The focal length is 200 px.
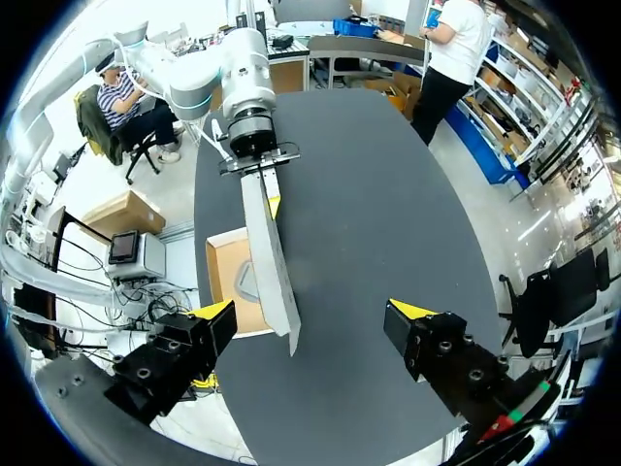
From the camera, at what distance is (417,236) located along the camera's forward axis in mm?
430

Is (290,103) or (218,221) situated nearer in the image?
(218,221)

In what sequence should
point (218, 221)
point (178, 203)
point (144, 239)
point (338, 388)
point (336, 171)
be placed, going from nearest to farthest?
point (338, 388)
point (218, 221)
point (336, 171)
point (144, 239)
point (178, 203)

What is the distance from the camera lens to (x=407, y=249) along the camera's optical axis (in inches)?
16.39

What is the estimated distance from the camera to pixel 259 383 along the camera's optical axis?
0.306m

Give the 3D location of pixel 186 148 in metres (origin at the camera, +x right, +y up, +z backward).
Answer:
(-1.162, 0.787, -1.510)

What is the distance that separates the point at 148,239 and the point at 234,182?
2.860 ft

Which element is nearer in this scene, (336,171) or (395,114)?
(336,171)

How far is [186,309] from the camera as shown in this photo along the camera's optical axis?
93.7 cm

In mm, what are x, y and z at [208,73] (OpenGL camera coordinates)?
(-206, 315, -270)

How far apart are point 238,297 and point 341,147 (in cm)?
45.3

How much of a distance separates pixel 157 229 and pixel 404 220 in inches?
56.87

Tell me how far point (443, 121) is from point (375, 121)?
207.1 cm

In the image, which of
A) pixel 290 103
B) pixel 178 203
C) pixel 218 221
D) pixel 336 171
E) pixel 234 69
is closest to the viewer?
pixel 234 69

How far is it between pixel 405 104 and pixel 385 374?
204.7cm

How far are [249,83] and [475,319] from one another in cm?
69.5

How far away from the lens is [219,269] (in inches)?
15.27

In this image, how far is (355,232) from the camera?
42.9 cm

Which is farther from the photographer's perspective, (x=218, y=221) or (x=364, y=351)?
(x=218, y=221)

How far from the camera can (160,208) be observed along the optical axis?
4.169 feet

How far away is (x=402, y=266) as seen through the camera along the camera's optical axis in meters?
0.402

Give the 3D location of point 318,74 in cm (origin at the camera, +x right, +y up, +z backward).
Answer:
(7.1, 186.2, -186.6)

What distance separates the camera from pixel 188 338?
0.194 feet
